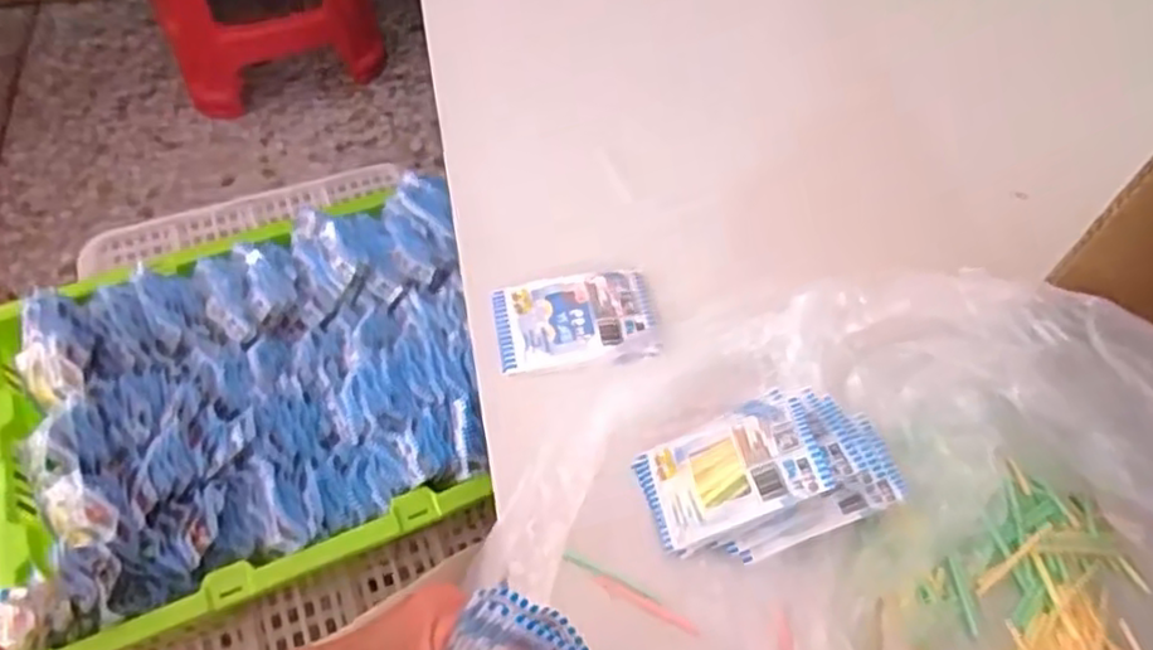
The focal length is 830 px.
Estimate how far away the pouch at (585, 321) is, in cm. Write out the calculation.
Edges: (495, 333), (654, 310)
Physical size ≈ 10.9 cm
Size in the image = √((654 - 495)² + (333 - 310)²) = 161 px
Depth = focal length · physical size / size in the image = 830 · 10.9 / 161 = 56.2 cm
